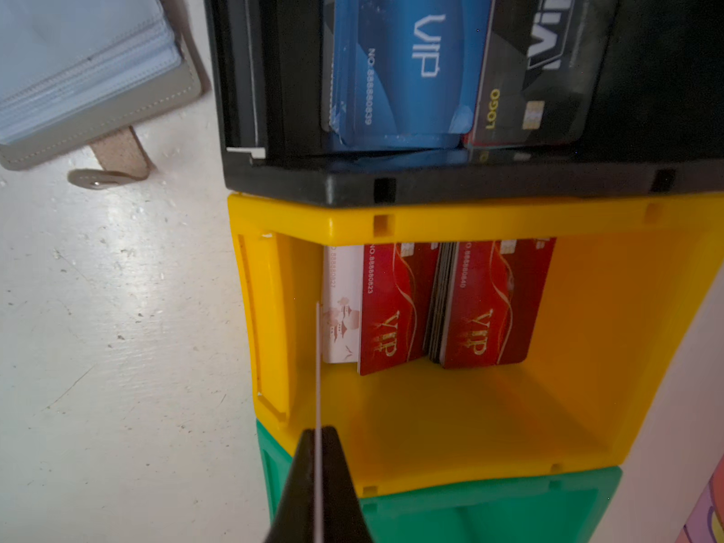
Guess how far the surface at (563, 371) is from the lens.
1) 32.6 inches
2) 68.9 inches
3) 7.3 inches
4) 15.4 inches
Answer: 3
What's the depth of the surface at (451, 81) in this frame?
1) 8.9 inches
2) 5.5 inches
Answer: 2
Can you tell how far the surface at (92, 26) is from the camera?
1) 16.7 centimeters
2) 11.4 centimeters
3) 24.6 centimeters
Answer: 2
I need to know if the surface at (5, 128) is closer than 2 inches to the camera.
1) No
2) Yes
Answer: 1
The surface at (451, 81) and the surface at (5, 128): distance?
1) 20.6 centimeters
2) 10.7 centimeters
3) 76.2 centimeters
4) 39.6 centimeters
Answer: 1
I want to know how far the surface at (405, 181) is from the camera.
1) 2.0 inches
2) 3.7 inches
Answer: 2
